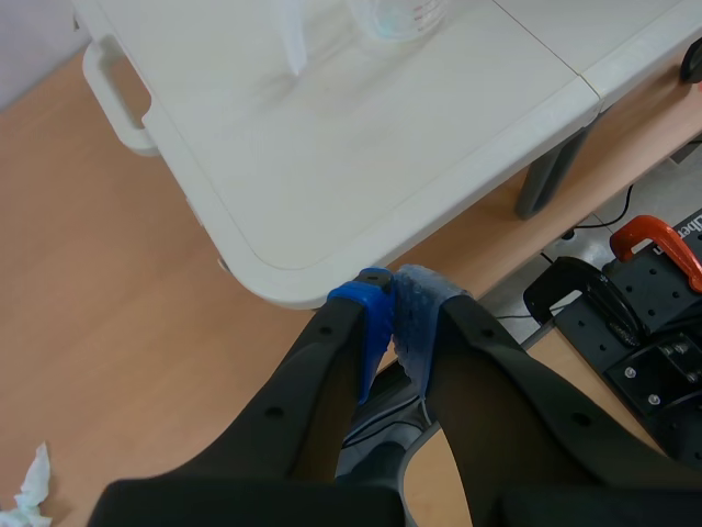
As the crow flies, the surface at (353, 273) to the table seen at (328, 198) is 0.058 metres.
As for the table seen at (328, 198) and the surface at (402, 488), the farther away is the surface at (402, 488).
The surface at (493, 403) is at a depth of 0.081 metres.
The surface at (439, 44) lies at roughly 0.317 metres from the camera.
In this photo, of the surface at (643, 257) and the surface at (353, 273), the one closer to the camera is the surface at (353, 273).
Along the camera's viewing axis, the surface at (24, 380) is 0.577 metres out.
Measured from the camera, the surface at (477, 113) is 0.297 metres away.
